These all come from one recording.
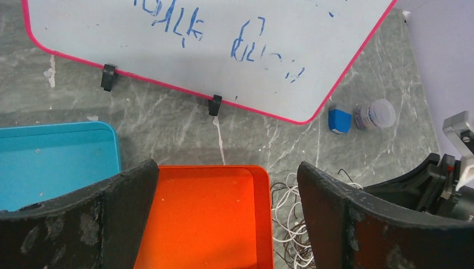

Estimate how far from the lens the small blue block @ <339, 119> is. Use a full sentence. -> Relative to the camera, the small blue block @ <339, 119> sits at a depth of 48.0 cm.
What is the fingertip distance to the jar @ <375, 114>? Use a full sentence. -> From the fingertips, the distance to the jar @ <375, 114> comes to 43.9 cm.
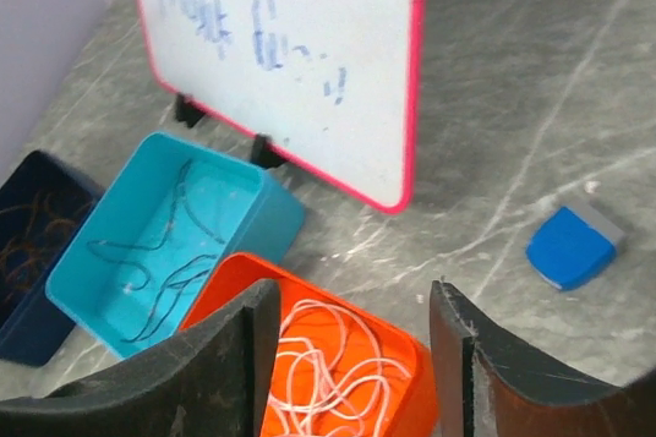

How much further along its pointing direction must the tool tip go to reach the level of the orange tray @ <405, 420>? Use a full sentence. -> The approach depth from the fingertips to the orange tray @ <405, 420> is about 2.9 cm.
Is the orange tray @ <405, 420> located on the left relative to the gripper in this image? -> Nope
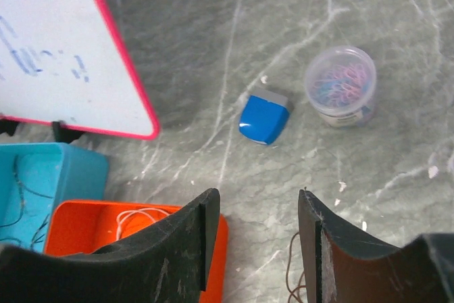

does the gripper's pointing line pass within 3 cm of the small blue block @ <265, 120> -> Nope
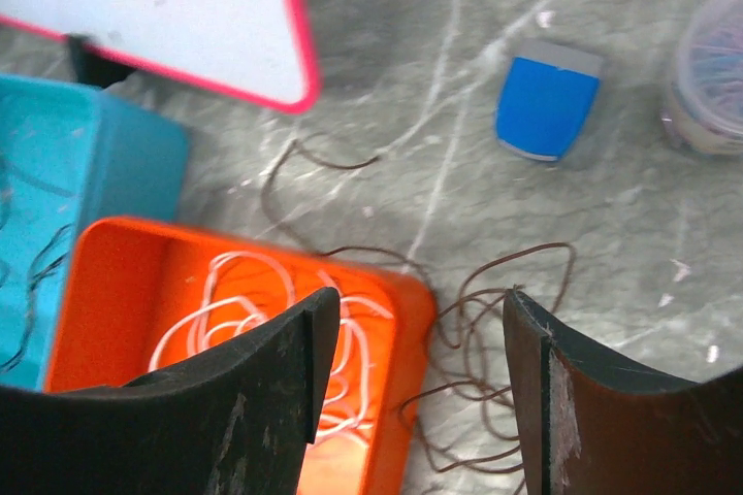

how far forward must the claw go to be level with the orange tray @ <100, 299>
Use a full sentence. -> The approach-axis offset between the TCP and the orange tray @ <100, 299> is 5.3 cm.
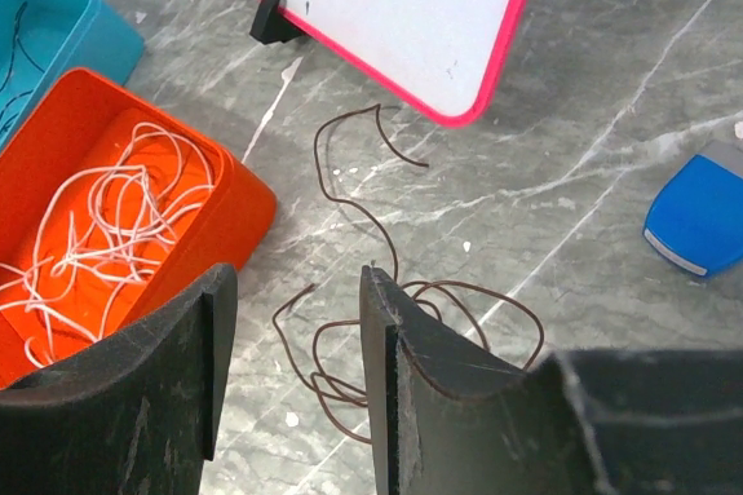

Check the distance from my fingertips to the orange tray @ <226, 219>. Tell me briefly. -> Distance from the fingertips to the orange tray @ <226, 219>: 17.3 cm.
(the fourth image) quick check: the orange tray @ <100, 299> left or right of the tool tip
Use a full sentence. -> To grasp the orange tray @ <100, 299>, the jaws have to slide left.
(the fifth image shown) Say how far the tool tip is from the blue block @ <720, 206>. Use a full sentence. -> The gap between the jaw tips and the blue block @ <720, 206> is about 20.1 cm.
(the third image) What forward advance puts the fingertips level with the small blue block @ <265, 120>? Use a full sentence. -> The gripper's remaining advance to be level with the small blue block @ <265, 120> is 13.9 cm.
